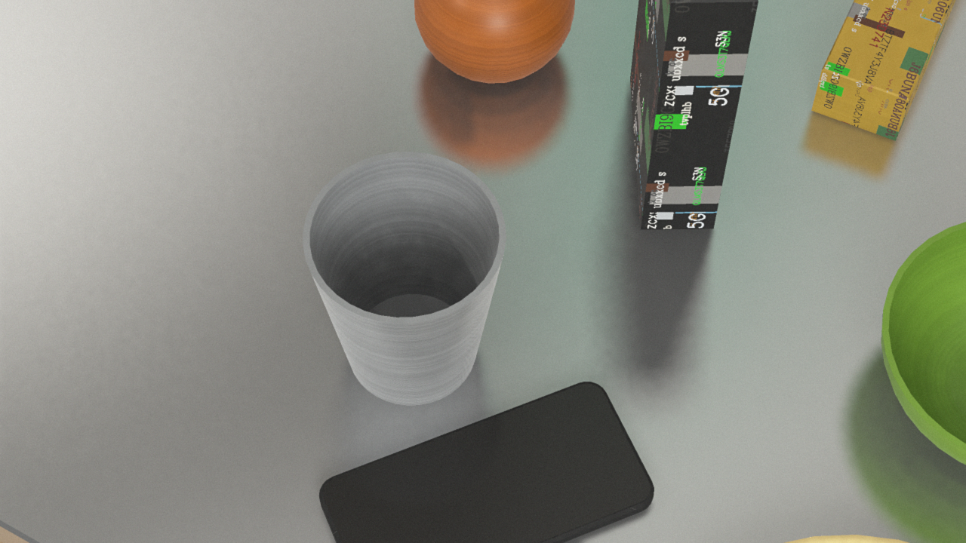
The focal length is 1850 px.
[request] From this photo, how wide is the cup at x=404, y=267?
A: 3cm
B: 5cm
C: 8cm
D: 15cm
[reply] C
